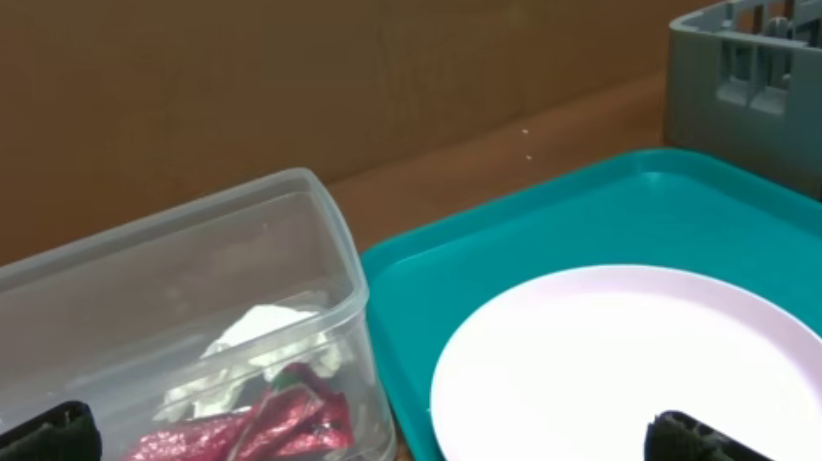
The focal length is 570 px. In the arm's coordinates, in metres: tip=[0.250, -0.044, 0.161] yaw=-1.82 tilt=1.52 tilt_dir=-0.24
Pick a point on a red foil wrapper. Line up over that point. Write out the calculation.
Red foil wrapper: at (187, 458)
Where the gripper would land: below the image
Gap right in the image ≈ -0.132 m
Gap up in the image ≈ 0.133 m
Image right, in the arm's axes = (cos(yaw), sin(yaw)) = (cos(-1.82), sin(-1.82)) = (-0.247, -0.969)
Image up, in the arm's axes = (-sin(yaw), cos(yaw)) = (0.969, -0.247)
Move = gap right × image right + gap up × image up = -0.132 × (-0.247, -0.969) + 0.133 × (0.969, -0.247) = (0.161, 0.095) m
Target = tip + move = (0.250, -0.044) + (0.161, 0.095) = (0.411, 0.051) m
Distance to move = √(0.161² + 0.095²) = 0.187 m
Lined up before the move (within 0.02 m)? 0.187 ≥ 0.02, so no
